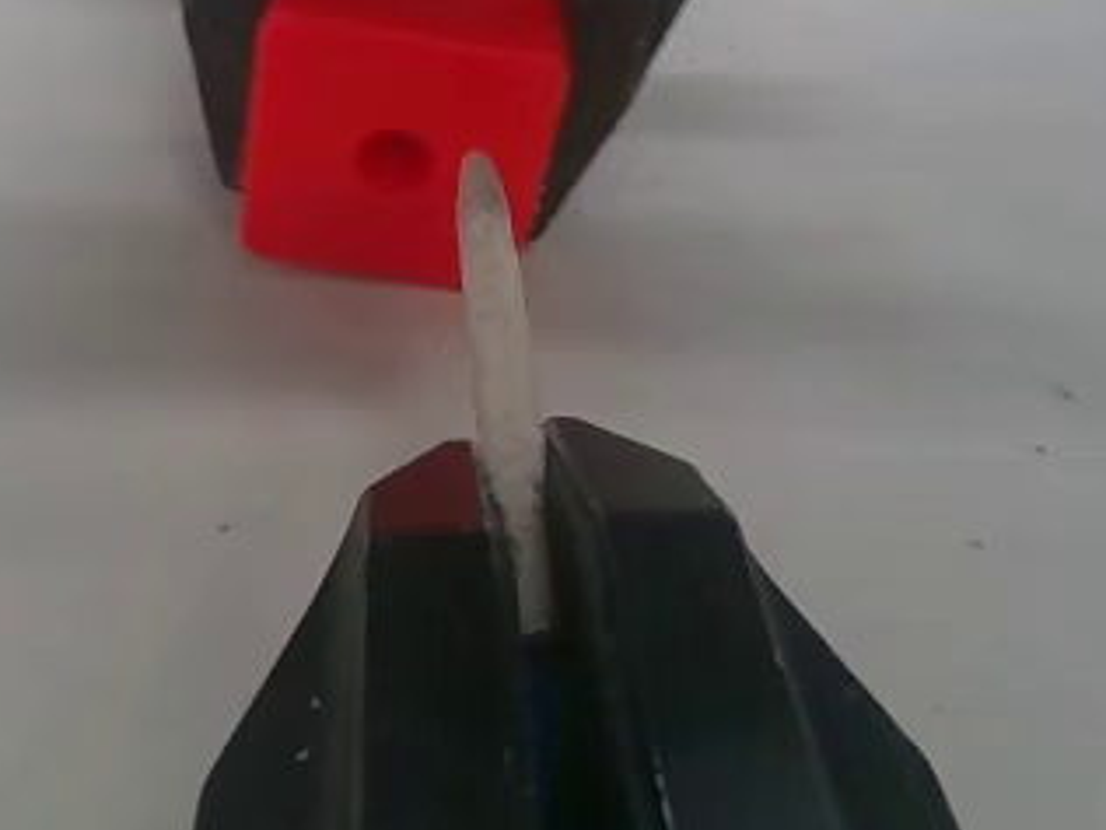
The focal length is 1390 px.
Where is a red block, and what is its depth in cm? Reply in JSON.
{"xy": [411, 54], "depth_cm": 11.7}
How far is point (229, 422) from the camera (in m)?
0.12
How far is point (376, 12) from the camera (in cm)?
11.8
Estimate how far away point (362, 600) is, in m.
0.07
